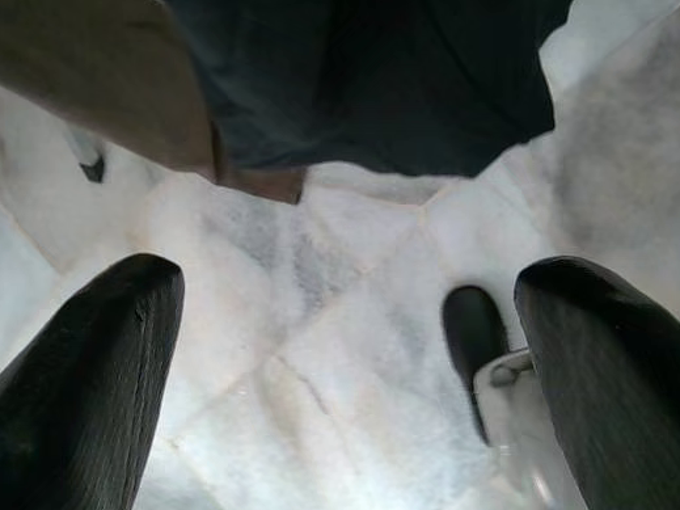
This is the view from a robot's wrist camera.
(1) How far is pixel (199, 215) from where the picture was taken, in centimeters?
Solution: 67.4cm
(2) Guess how far pixel (277, 290) is from the lens. Answer in centimeters.
Solution: 66.7cm
(3) how far away is pixel (129, 362) from the camera in this shot
Answer in centimeters.
Solution: 7.2cm
(4) Compare pixel (629, 289) with pixel (661, 147): which one is closer to the camera?
Solution: pixel (629, 289)
